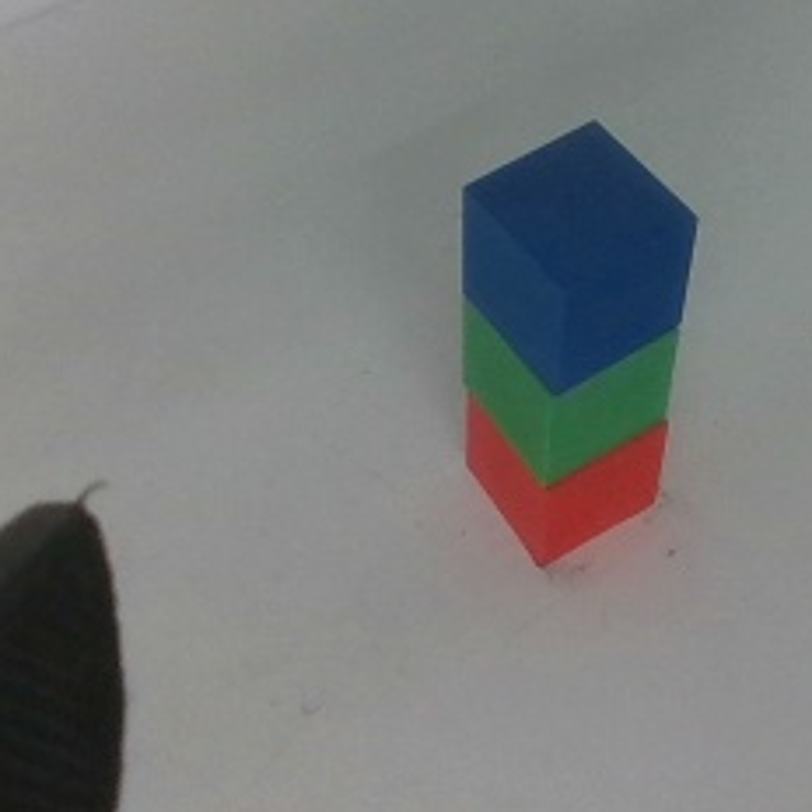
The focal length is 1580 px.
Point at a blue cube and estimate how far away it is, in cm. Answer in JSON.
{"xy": [575, 225], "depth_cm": 44.9}
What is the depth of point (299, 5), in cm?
74.0
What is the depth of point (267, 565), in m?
0.545
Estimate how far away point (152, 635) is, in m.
0.528
